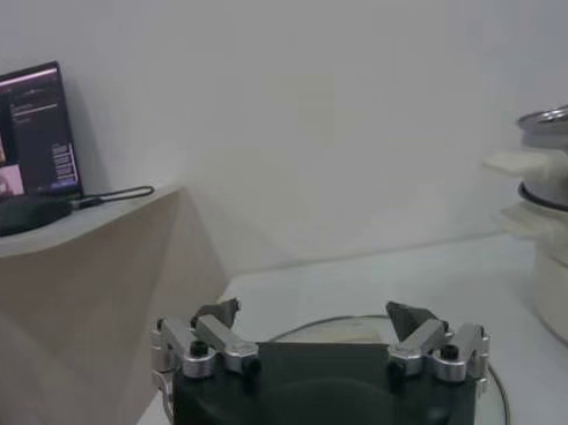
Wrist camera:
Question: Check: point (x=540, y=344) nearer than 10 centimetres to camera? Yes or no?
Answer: no

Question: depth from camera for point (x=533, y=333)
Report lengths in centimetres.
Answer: 37.0 centimetres

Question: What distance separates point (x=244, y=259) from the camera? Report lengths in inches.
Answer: 28.9 inches

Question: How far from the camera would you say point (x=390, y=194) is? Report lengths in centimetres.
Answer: 66.4 centimetres

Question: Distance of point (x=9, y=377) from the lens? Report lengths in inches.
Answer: 35.0 inches

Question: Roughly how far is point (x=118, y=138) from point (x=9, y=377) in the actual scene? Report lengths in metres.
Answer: 0.631 metres

